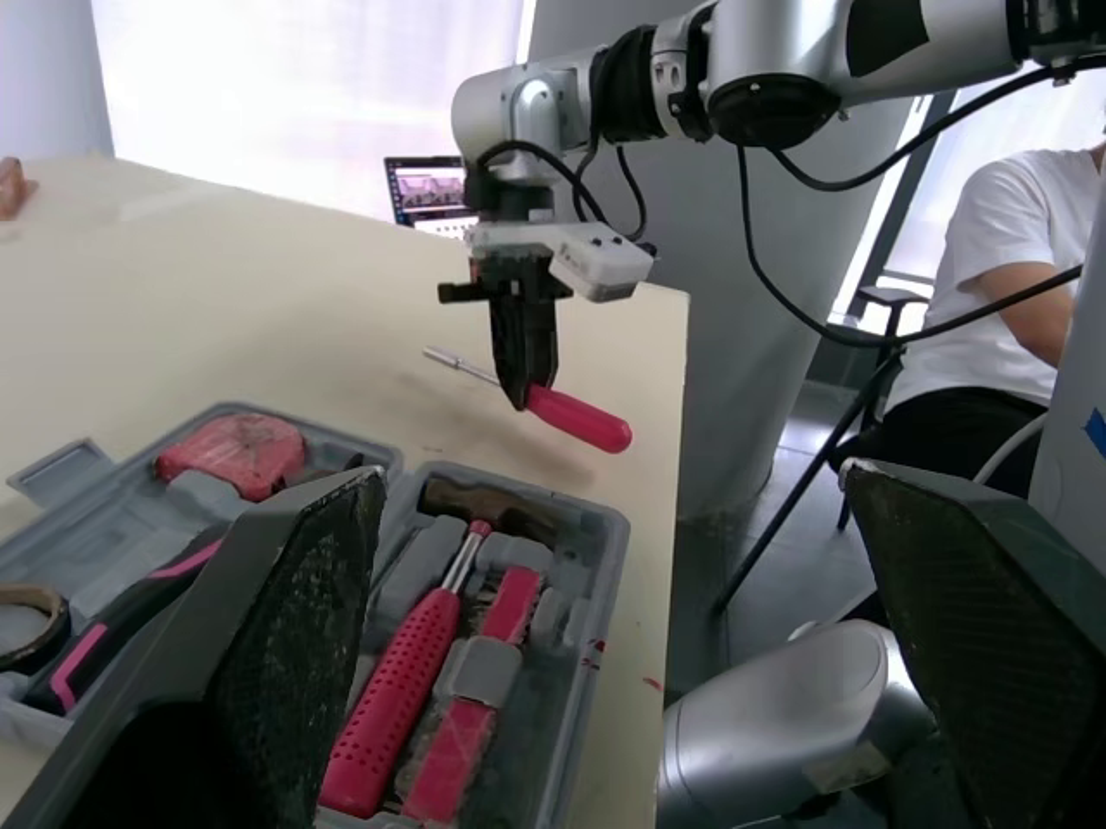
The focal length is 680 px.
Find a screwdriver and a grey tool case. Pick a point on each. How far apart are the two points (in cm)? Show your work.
Screwdriver: at (367, 750), depth ≈ 22.1 cm
Grey tool case: at (113, 522), depth ≈ 30.0 cm
Difference across the image ≈ 15.1 cm
Depth difference = 30.0 - 22.1 = 7.9 cm
Total distance = √(difference across the image² + depth difference²) = √(15.1² + 7.9²) = 17.0 cm
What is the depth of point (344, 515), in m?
0.086
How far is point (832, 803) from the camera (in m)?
0.391
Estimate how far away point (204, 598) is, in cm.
6.2
